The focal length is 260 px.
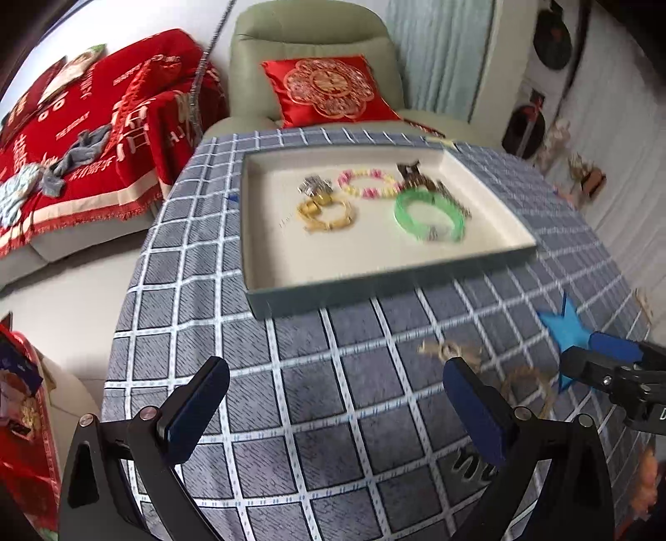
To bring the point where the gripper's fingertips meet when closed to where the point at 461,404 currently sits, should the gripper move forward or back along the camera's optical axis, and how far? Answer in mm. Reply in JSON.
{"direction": "back", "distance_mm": 45}

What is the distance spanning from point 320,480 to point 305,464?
0.043 feet

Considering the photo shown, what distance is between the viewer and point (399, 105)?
3.101 feet

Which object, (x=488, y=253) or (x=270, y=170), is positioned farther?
(x=270, y=170)

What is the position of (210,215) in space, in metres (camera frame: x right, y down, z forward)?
(-0.134, -0.073, 0.244)

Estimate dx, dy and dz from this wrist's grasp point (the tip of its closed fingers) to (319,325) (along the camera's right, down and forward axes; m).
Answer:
(-0.011, -0.007, 0.046)

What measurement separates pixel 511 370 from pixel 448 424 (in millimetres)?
73

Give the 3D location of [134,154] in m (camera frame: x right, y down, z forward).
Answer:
(-0.610, -0.393, 0.520)

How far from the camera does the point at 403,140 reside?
1.371 ft

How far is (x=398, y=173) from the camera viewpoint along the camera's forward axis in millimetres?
313

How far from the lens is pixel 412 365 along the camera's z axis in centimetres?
16.2

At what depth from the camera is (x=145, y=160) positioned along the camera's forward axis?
1.850 feet

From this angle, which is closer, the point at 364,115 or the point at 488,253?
the point at 488,253

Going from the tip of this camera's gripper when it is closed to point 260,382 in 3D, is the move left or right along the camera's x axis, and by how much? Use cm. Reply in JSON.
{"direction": "left", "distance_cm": 4.7}

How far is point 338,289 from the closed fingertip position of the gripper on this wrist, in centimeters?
4.8

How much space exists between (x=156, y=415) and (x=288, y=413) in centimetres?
9.1

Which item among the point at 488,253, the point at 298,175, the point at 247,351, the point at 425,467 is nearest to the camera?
the point at 425,467

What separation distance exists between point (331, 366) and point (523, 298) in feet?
0.646

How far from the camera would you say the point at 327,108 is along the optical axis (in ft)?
2.245

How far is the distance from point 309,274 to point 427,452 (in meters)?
0.154

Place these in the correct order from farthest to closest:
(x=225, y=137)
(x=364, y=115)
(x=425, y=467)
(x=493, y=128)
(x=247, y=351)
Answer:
(x=493, y=128), (x=364, y=115), (x=225, y=137), (x=247, y=351), (x=425, y=467)

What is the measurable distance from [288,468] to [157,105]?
86.8 centimetres

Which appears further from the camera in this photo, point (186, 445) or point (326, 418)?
point (326, 418)

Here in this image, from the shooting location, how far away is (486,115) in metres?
0.845

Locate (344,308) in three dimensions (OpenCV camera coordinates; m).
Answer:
(0.006, 0.018, 0.185)

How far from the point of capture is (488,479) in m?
0.110

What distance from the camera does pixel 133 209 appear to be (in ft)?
2.044
